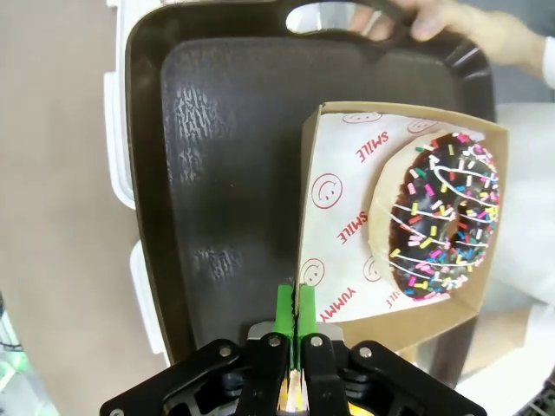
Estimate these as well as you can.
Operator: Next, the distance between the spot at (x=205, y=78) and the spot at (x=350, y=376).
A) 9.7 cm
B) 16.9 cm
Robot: B
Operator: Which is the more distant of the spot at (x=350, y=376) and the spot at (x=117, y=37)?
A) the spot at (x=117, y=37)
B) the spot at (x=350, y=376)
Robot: A
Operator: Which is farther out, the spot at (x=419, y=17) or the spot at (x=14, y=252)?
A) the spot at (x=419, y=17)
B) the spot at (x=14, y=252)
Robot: B
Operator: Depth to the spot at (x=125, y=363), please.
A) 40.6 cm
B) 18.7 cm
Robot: A
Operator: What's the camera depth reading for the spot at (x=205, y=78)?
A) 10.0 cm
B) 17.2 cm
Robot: B
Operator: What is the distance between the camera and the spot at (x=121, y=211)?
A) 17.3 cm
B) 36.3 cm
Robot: B
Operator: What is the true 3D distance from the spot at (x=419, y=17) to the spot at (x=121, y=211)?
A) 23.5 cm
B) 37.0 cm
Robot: B
